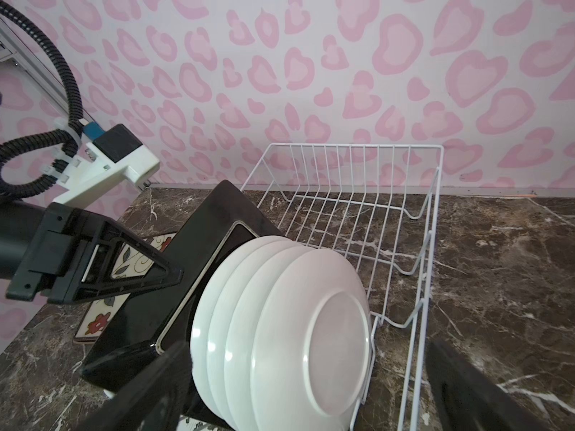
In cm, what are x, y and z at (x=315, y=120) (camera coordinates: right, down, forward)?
(5.8, -17.6, 47.6)

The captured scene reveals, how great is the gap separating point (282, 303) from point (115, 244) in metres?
0.149

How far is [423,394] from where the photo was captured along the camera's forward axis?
28.5 centimetres

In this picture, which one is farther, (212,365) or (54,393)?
(54,393)

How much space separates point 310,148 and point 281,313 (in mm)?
380

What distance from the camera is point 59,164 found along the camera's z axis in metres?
0.216

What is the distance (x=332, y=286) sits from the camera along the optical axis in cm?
26.2

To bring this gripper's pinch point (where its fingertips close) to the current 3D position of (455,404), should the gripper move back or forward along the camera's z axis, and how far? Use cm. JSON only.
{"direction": "back", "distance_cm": 2.1}

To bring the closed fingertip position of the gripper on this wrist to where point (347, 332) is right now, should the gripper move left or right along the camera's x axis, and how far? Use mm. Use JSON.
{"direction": "right", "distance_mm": 59}

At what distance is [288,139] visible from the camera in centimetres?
53.3

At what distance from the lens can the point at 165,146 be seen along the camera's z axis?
69.1 cm

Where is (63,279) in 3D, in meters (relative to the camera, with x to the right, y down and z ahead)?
(-0.163, 0.044, 0.191)

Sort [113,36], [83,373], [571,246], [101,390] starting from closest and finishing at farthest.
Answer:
[83,373]
[571,246]
[101,390]
[113,36]

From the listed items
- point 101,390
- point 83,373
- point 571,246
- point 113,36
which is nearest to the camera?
point 83,373

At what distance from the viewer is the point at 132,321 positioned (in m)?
0.221

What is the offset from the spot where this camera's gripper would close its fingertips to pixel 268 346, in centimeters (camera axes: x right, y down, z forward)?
(-2.4, 5.5, 11.6)

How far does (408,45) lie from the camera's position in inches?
13.30

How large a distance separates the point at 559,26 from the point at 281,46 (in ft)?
1.213

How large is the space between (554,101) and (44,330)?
101.4 cm

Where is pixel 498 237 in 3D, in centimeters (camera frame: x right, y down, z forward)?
(34.5, 3.4, 36.4)

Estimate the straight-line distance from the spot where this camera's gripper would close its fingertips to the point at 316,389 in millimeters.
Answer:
162

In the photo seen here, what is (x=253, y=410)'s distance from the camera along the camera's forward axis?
0.204 meters

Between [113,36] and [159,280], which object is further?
[113,36]

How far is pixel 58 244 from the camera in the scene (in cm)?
18.6

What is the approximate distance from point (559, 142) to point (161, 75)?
0.735m

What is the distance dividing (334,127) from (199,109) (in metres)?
0.306

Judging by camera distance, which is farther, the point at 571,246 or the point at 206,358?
the point at 571,246
